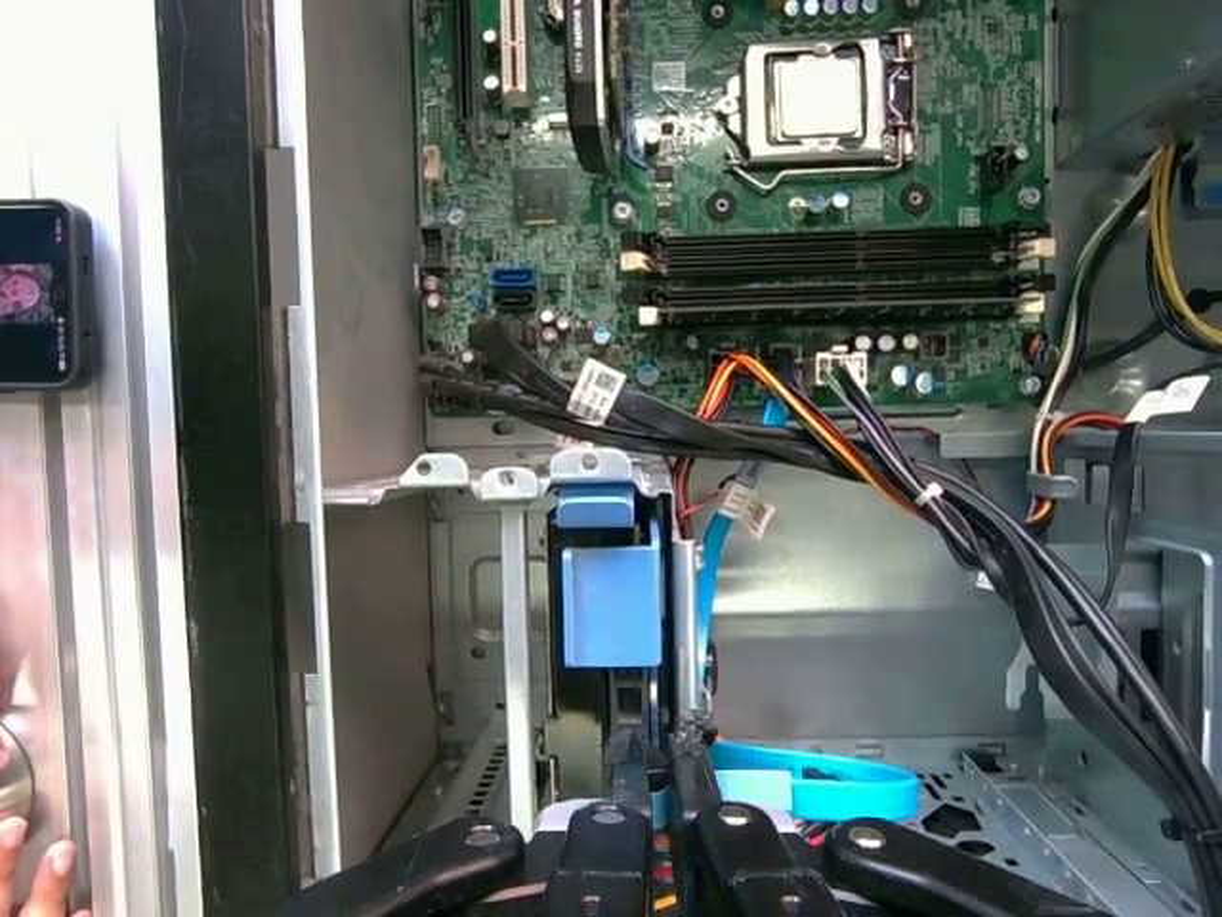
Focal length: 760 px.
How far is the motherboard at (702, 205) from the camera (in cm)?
29.7
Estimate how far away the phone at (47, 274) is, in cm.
31.7
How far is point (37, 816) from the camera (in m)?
0.343
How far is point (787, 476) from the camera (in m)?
0.318
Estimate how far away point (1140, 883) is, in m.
0.232
